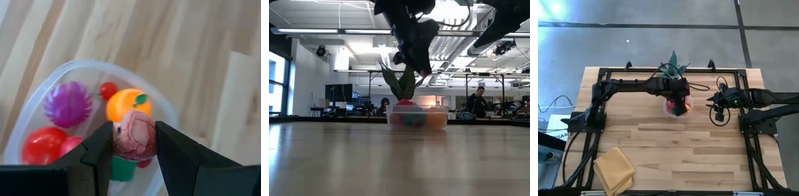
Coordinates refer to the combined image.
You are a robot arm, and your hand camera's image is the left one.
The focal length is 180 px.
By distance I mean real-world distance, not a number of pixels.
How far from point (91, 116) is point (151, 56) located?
4.48 inches

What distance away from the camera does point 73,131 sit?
0.719 ft

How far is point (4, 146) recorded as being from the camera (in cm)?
21.7

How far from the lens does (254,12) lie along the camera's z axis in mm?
270

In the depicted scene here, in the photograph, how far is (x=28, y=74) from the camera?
0.739 ft

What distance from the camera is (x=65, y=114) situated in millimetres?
183

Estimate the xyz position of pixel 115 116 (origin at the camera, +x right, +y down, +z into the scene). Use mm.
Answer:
(-17, 20, 191)

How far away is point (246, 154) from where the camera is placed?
24.4 centimetres

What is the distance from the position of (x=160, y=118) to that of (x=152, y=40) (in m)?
0.11

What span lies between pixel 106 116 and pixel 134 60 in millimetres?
85

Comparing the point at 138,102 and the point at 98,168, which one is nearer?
the point at 98,168

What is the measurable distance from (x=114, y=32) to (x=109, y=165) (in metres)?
0.20

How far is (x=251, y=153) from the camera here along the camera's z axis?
24.5 cm

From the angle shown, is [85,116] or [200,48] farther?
[200,48]

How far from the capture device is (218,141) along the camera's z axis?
24.2 cm

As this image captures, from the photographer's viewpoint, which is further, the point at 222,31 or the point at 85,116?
the point at 222,31

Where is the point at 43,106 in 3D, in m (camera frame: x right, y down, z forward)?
(-0.112, 0.011, 0.220)
